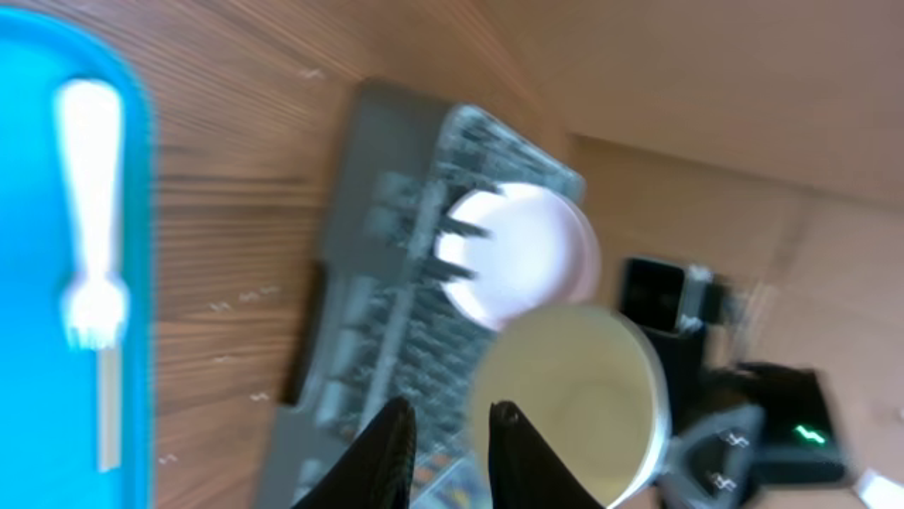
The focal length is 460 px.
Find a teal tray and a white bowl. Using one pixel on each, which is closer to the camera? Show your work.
Teal tray: at (51, 54), depth ≈ 21.8 cm
White bowl: at (531, 262), depth ≈ 56.1 cm
Depths: 21.8 < 56.1
Closer: teal tray
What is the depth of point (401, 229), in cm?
39.0
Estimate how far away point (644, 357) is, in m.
0.167
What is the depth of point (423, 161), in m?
0.376
